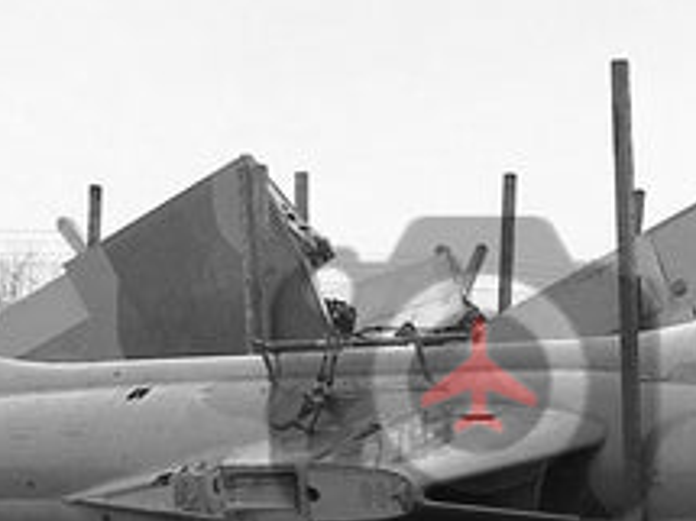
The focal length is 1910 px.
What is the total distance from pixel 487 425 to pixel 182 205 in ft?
17.6

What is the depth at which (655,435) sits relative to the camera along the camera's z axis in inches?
393

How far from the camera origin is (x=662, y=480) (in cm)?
989

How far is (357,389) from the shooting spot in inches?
448

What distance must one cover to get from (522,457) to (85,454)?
327 cm

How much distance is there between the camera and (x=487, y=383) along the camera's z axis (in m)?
10.8

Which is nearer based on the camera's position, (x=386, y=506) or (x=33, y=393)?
(x=386, y=506)

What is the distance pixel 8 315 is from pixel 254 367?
674cm

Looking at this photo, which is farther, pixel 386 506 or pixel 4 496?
pixel 4 496

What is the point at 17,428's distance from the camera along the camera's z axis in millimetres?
12645

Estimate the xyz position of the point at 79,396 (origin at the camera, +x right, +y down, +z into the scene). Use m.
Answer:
(-1.76, 0.90, 12.62)

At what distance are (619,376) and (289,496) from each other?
6.54 ft

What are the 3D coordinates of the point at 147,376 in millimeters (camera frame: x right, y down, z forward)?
(-1309, 765, 12532)

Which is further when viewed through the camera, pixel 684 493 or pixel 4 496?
pixel 4 496

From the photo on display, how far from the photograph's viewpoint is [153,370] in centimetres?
1254

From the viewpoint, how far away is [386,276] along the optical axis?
19.5 meters

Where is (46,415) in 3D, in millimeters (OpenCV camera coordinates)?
(-1965, 1020, 12567)

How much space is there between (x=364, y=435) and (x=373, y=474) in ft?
2.52

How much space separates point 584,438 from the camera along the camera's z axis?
1020cm

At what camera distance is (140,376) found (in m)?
12.6

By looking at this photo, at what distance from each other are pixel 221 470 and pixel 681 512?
2.78m
